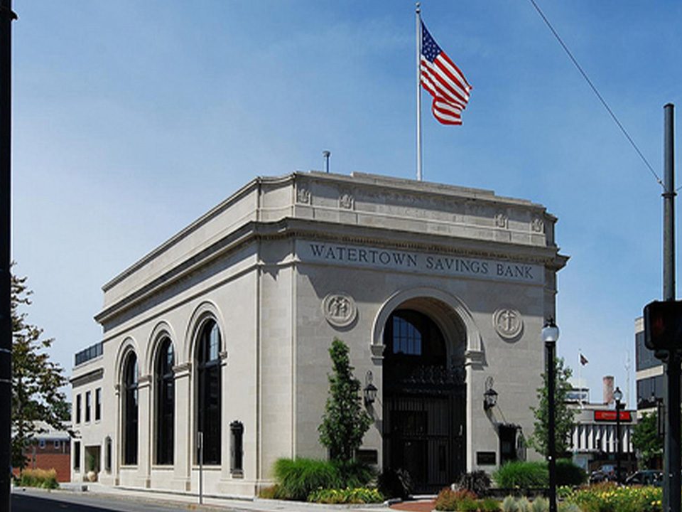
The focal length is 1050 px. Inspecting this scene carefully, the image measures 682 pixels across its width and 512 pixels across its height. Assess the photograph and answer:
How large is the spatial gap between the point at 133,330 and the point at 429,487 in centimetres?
2091

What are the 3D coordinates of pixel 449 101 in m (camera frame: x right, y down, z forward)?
(4.31, -6.14, 41.76)

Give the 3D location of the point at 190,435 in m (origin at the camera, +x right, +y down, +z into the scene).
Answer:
(-6.46, 7.67, 44.98)

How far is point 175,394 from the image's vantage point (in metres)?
47.1

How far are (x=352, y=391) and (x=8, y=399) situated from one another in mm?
29515

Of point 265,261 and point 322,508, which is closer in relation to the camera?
point 322,508

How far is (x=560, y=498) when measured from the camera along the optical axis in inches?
1300

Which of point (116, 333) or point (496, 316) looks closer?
point (496, 316)

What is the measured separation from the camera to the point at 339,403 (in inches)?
1460

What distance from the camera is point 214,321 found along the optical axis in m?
44.1

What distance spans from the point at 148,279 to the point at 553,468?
32.3m

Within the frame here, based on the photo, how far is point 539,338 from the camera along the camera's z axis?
4280 cm

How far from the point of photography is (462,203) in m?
41.9

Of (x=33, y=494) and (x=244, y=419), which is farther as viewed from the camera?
(x=33, y=494)

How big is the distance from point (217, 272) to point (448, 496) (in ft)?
51.7

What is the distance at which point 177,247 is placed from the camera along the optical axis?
48.8 metres

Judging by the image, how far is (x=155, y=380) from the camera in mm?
50993

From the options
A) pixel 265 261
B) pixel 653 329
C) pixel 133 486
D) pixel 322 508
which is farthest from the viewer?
pixel 133 486

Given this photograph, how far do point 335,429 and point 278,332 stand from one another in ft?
13.9

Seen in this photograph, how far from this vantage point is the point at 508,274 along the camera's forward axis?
139ft

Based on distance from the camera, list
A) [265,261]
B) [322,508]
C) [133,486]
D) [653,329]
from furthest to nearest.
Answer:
[133,486] > [265,261] > [322,508] > [653,329]

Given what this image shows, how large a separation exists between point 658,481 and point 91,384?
38494mm

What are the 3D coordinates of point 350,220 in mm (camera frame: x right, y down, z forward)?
(359, -1316, 39311)
